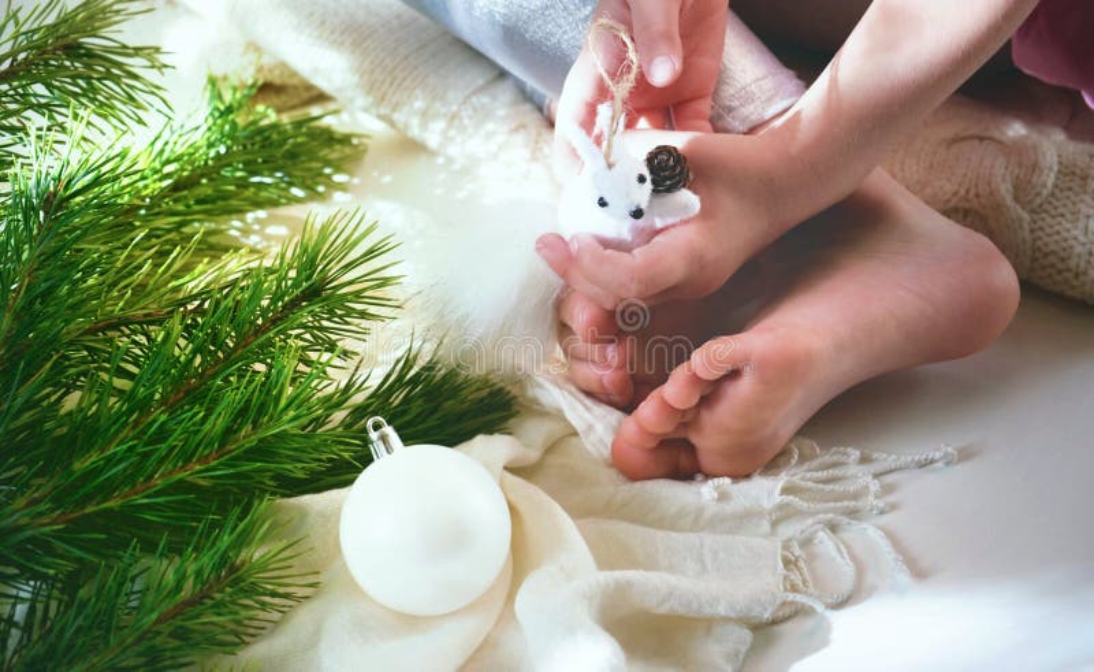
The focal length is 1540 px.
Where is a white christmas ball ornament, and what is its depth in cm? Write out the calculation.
Position in the image: (423, 527)
Endpoints: (372, 420), (461, 606)
Size in pixels = √((461 - 372)² + (606 - 420)²) = 206 px
True size ≈ 7.1 cm
Distance from the camera = focal length × true size / size in pixels = 1540 × 7.1 / 206 = 53.1 cm
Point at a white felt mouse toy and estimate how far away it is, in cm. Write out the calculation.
Position in the image: (622, 186)
Endpoints: (579, 173), (698, 211)
Size in pixels = √((698 - 579)² + (211 - 173)²) = 125 px
True size ≈ 4.7 cm
Distance from the camera = focal length × true size / size in pixels = 1540 × 4.7 / 125 = 57.9 cm
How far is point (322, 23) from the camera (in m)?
0.791
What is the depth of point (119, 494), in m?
0.510
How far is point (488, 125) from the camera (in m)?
0.759
